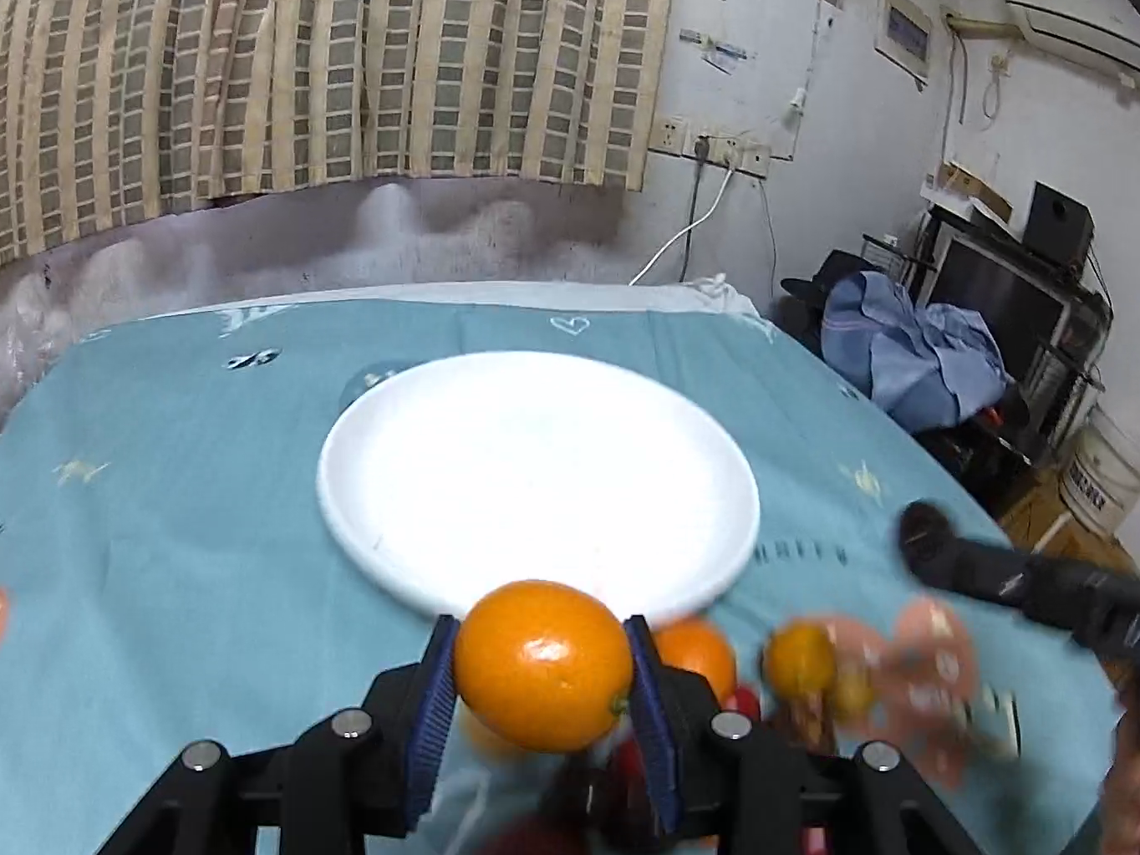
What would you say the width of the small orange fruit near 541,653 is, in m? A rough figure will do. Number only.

0.04

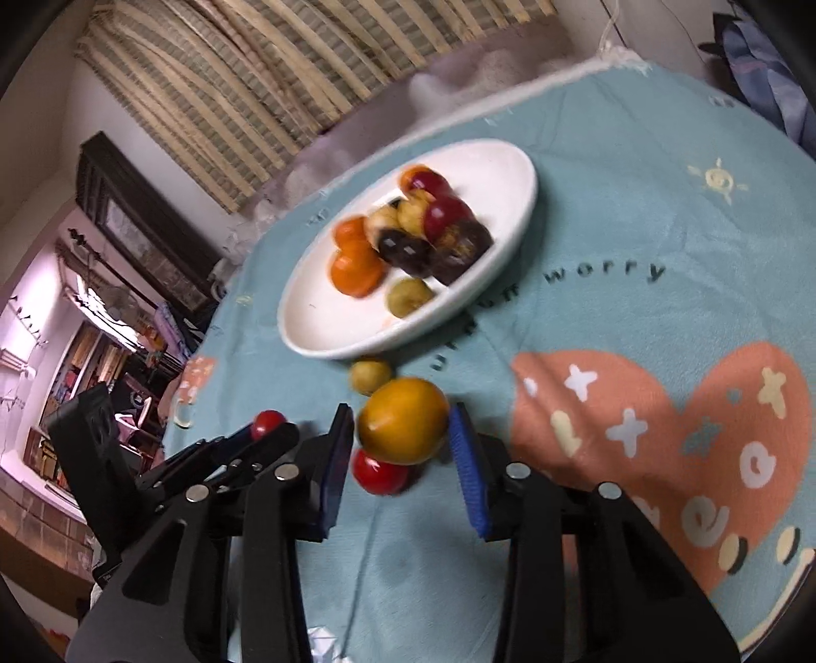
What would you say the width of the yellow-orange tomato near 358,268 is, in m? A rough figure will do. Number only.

0.04

